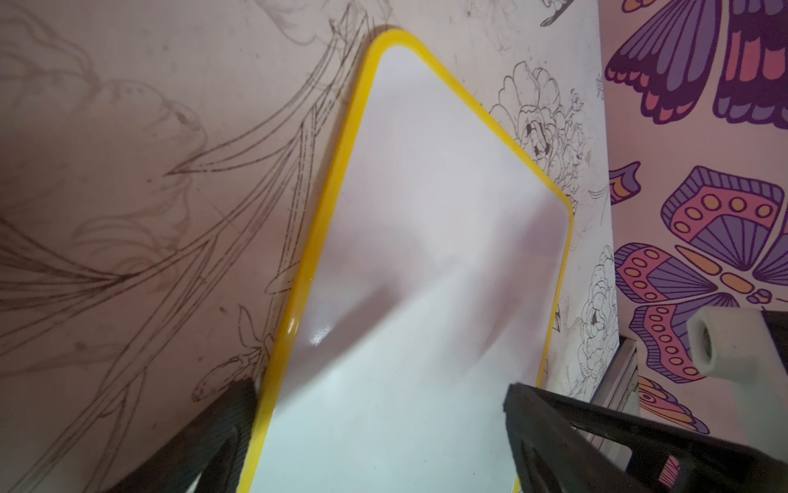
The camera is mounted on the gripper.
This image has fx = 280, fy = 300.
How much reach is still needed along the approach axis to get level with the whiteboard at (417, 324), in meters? Approximately 0.041 meters.
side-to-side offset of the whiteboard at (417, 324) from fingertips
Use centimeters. 1.8 centimeters to the right, roughly.
